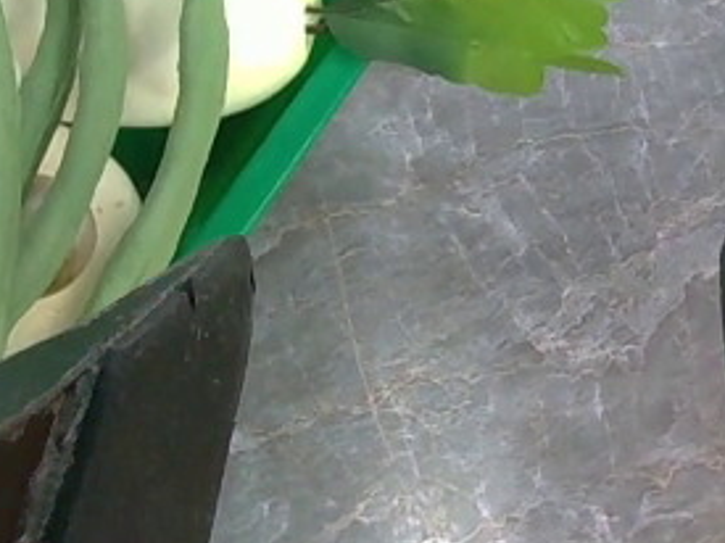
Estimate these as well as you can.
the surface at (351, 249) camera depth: 14 inches
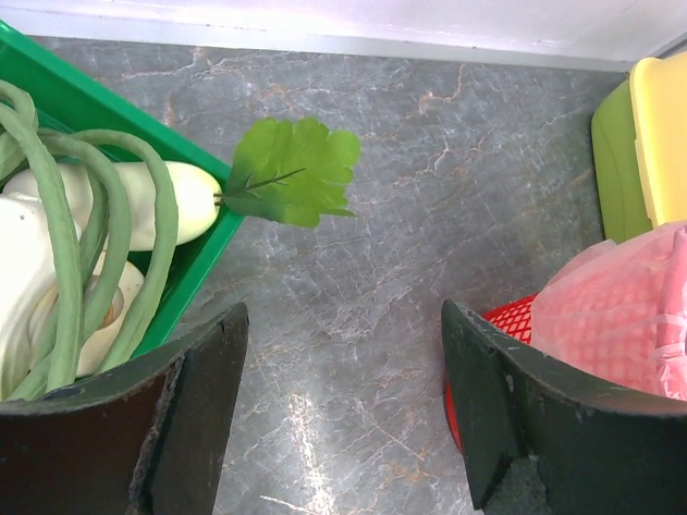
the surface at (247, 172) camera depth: 11 inches
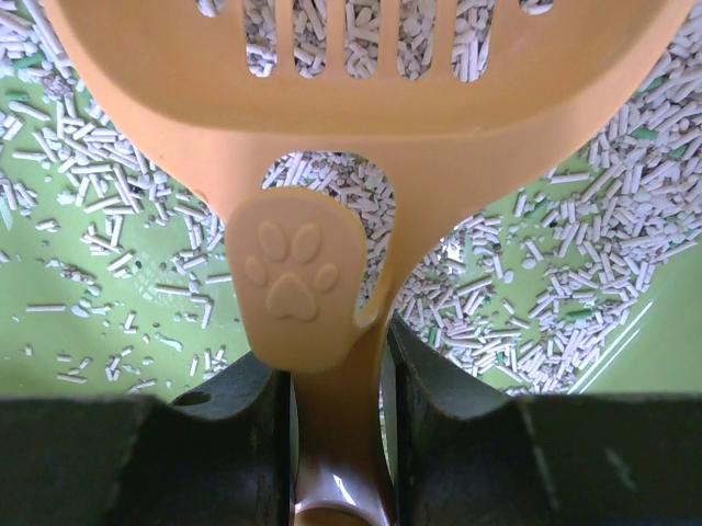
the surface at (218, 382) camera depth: 3 inches
